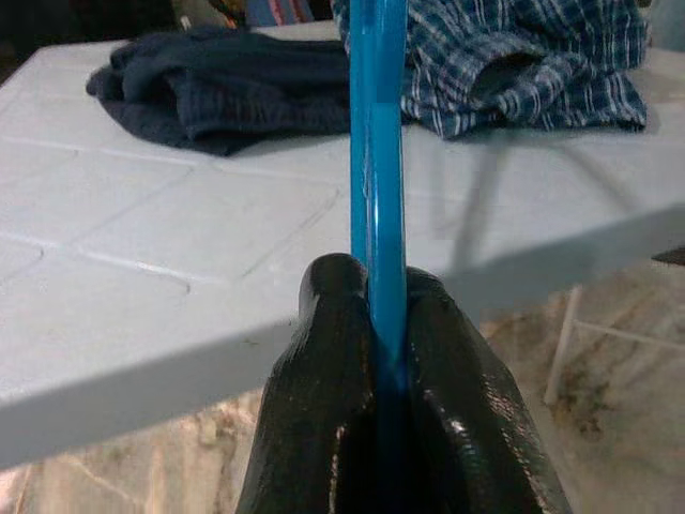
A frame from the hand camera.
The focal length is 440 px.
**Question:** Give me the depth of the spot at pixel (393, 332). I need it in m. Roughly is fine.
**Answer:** 0.07 m

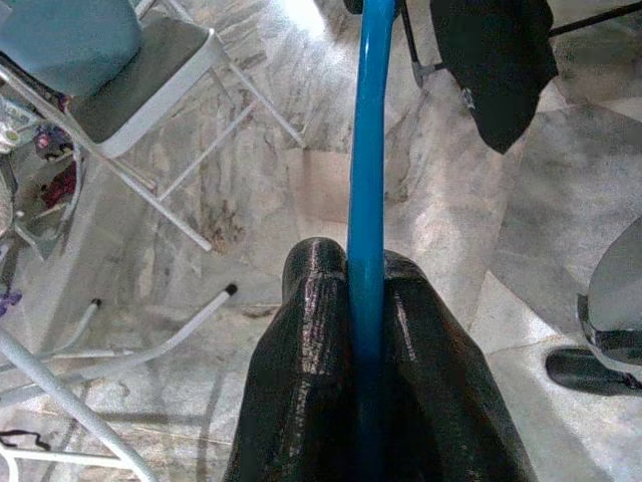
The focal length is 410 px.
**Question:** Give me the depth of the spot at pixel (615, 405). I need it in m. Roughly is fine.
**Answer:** 0.63 m

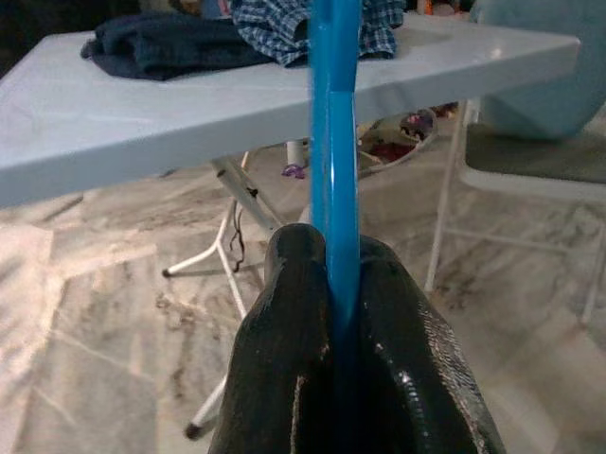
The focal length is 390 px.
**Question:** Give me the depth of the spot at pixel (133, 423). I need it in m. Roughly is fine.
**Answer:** 0.87 m

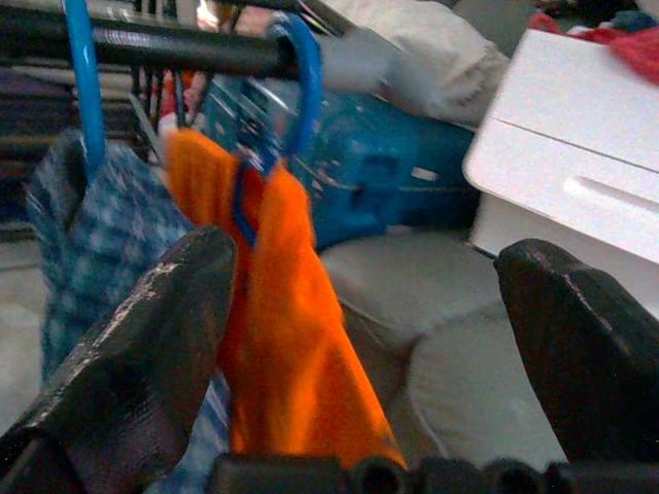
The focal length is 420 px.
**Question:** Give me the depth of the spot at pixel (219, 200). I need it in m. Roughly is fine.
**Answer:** 0.23 m

